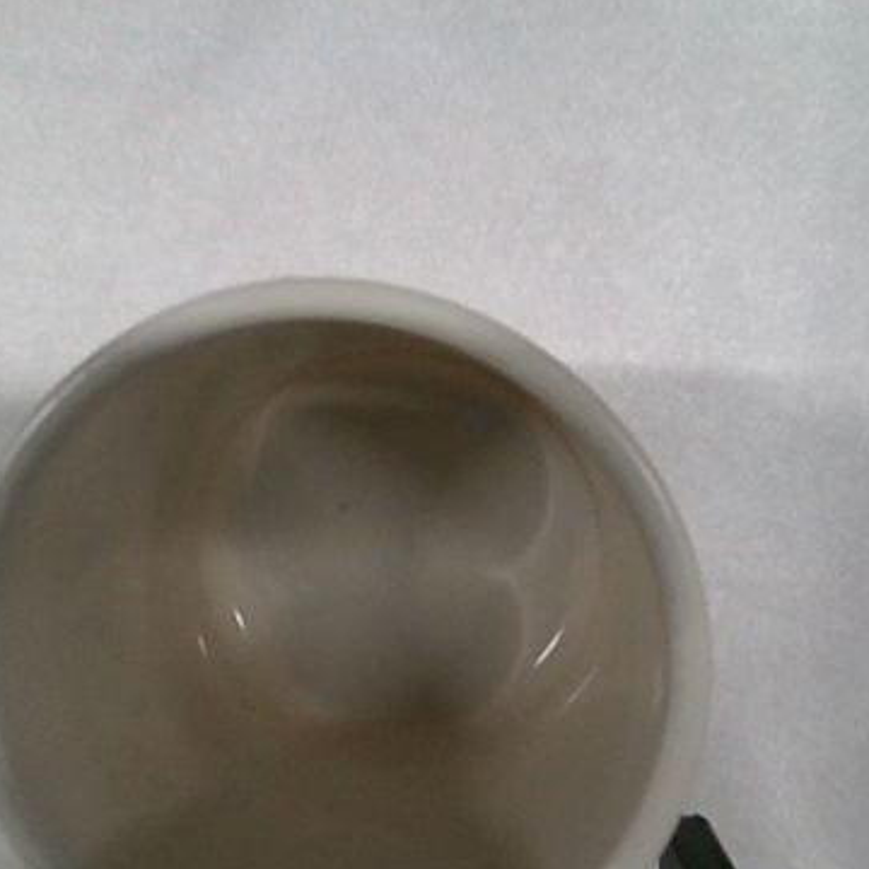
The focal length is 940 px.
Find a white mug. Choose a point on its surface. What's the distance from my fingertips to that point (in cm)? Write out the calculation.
Where the fingertips would meet: pixel (393, 834), depth ≈ 16.4 cm
White mug: pixel (334, 672), depth ≈ 18.2 cm
Forward = object depth - fingertip depth = 18.2 - 16.4 = 1.8 cm
Right of the fingertips ≈ -1.3 cm
Down from the fingertips ≈ -2.5 cm
Straight-line distance = √(forward² + right² + down²) = √(1.8² + (-1.3)² + (-2.5)²) = 3.3 cm
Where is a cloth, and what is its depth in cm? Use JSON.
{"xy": [790, 175], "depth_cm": 17.4}
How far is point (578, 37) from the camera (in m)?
0.175
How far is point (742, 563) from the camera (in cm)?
18.2
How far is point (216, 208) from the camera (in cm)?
18.4
